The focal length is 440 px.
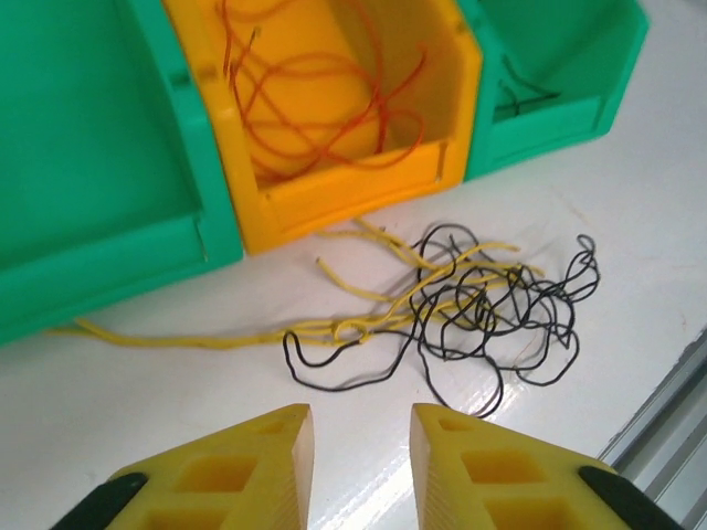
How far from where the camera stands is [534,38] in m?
0.286

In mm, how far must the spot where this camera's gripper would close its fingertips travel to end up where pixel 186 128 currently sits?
114

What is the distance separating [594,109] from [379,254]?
0.159 metres

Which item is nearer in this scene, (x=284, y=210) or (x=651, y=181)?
(x=284, y=210)

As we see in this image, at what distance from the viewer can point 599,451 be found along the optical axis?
25.4 cm

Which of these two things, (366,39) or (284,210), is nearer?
(284,210)

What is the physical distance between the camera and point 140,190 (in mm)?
210

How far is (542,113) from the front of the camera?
23.8cm

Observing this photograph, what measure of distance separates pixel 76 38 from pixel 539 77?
0.277 m

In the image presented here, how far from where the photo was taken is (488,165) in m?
0.233

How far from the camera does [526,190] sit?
283mm

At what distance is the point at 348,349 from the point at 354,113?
0.135 meters

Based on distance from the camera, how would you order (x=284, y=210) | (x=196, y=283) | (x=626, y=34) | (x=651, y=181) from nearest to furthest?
(x=284, y=210) → (x=196, y=283) → (x=626, y=34) → (x=651, y=181)

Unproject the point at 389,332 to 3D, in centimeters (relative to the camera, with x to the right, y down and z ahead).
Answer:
(1.9, 3.6, 22.9)

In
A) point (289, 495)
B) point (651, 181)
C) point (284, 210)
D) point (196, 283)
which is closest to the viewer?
point (289, 495)

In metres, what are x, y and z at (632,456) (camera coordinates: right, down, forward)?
(0.170, 0.117, 0.262)

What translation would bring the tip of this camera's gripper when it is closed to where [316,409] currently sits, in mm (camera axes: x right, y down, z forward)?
(-20, 36, 119)

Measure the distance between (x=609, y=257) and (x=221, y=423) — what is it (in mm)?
262

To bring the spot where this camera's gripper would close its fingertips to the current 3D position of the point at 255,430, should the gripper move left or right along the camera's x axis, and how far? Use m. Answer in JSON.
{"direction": "left", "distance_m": 0.019}

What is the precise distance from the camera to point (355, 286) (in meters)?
0.233

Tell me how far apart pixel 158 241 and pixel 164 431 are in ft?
0.285

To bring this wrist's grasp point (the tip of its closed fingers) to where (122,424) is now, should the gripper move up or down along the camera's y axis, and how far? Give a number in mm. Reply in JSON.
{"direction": "down", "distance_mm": 35}

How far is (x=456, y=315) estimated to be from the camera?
23.3 centimetres

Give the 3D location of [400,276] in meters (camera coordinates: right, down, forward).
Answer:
(0.026, 0.007, 0.242)

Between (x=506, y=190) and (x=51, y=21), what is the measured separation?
268 millimetres

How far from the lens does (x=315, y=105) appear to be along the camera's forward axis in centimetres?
24.6

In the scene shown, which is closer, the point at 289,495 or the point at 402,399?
the point at 289,495
